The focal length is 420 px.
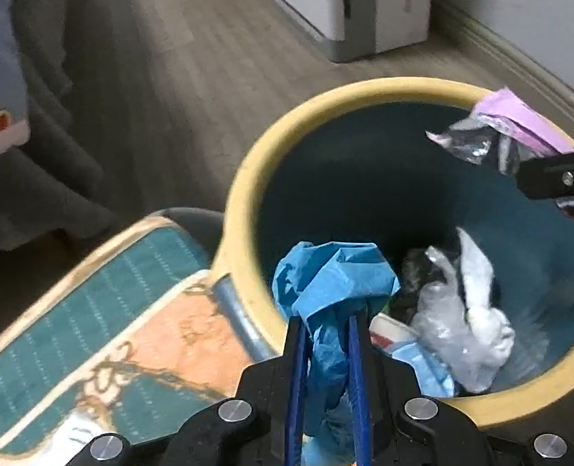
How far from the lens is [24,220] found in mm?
440

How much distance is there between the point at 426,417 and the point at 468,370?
1.006 feet

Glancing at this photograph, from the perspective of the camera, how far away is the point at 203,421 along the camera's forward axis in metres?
0.074

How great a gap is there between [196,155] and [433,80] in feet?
1.486

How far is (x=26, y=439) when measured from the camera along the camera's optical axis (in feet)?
0.693

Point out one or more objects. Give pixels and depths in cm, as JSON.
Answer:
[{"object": "crumpled blue glove", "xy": [334, 284], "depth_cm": 12.0}]

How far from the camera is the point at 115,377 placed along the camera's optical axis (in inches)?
9.07

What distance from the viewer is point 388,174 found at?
361mm

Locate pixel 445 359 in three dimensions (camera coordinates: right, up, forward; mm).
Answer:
(137, -112, 338)

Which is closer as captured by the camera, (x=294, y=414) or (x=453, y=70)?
(x=294, y=414)

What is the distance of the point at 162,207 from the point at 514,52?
675 millimetres

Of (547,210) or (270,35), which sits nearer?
(547,210)

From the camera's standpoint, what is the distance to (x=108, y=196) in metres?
0.644

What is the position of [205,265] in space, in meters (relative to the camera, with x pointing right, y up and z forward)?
(-0.053, -0.021, 0.272)

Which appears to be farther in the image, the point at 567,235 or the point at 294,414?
the point at 567,235

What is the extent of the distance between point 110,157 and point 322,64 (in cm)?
44.1

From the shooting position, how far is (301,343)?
10.5cm

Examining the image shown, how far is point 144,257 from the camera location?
0.273m
